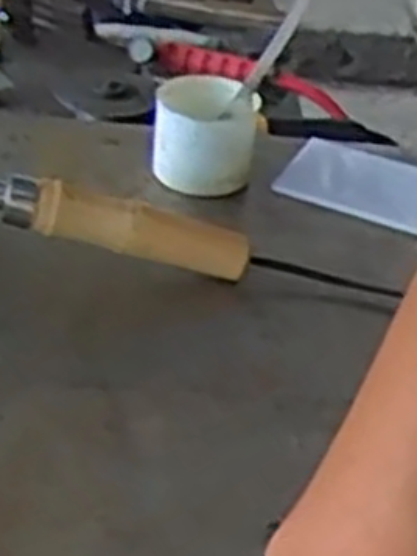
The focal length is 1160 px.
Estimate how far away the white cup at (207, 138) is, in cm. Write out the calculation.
Edge pixels: (205, 75), (205, 198)
Actual size ≈ 7.9 cm
Size in the image = 198 - 75 = 123 px
Distance = focal length * actual size / size in the image = 1160 * 7.9 / 123 = 74.5 cm
